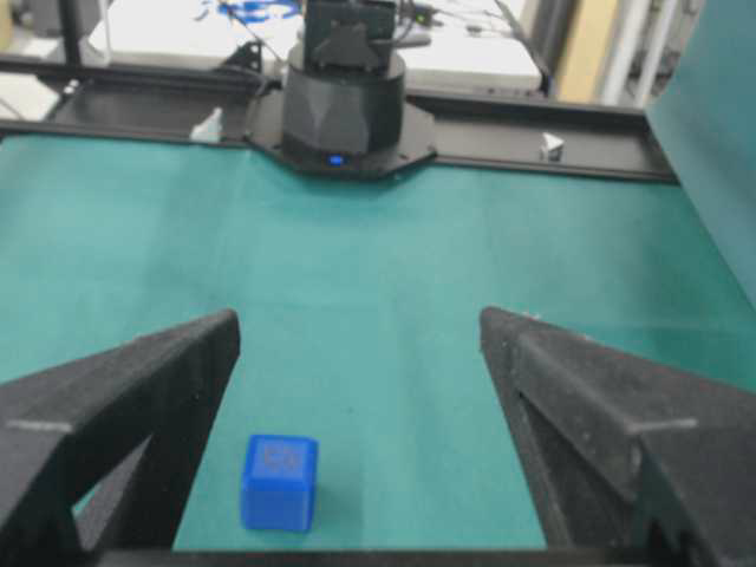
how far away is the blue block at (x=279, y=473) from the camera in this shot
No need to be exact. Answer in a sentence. From the lens, the blue block at (x=279, y=473) is about 40 centimeters away.
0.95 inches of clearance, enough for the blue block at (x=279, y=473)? no
